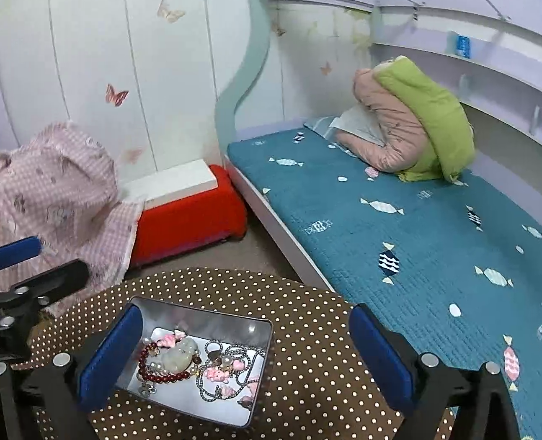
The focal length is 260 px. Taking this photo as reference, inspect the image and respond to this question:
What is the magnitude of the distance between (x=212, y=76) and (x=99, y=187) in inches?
31.19

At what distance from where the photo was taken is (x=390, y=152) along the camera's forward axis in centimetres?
102.9

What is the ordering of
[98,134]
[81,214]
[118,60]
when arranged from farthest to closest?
[98,134]
[118,60]
[81,214]

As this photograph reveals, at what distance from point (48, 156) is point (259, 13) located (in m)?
1.209

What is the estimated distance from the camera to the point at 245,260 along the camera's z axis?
1.296 metres

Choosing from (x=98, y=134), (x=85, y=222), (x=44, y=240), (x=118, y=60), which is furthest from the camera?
(x=98, y=134)

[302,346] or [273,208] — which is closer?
[302,346]

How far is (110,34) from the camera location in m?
0.821

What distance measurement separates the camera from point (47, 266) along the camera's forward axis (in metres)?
0.547

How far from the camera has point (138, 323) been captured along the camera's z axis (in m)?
0.098

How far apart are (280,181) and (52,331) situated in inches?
37.62

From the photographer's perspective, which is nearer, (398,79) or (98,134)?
(398,79)

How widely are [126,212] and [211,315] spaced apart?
1.032 m

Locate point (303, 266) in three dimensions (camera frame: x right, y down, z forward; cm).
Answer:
(10.5, 14.6, 80.9)

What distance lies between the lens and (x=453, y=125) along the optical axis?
881 mm

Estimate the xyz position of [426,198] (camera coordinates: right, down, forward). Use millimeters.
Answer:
(650, -96, 938)

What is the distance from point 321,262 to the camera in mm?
729

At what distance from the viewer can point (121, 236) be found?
1012 mm

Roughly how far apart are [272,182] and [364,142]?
50.9 cm

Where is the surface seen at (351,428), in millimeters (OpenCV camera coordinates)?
(80, 185, 169)

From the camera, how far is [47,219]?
1.950 feet

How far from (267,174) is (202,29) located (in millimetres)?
839

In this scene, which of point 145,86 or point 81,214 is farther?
point 145,86
